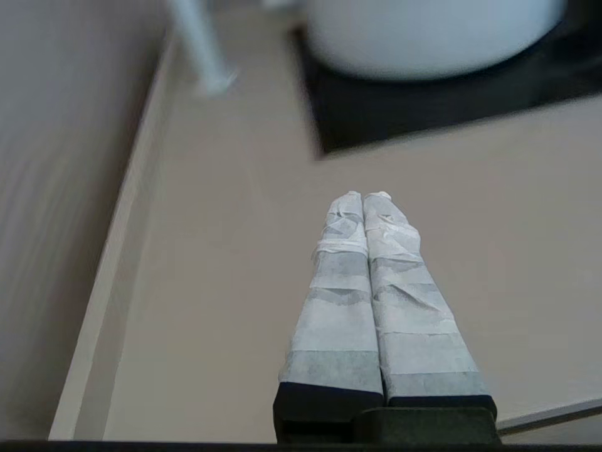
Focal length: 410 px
What distance separates point (92, 375) from the camera (centimetres)?
Answer: 27.6
What distance separates point (221, 36) from the camera (centimetres)?
Answer: 67.9
What distance separates point (25, 104) from the camera (centimetres)?
Answer: 36.1
What distance separates point (380, 171) from the camera (centimetres)?
Answer: 38.1
What distance separates point (281, 237) from the camera (centimetres)?
Answer: 35.1
What distance separates point (327, 63) from the camera (centimetres)?
Answer: 53.7
Please determine how far apart point (380, 171) and point (25, 104) are. Give it in centimetres.
Answer: 31.3
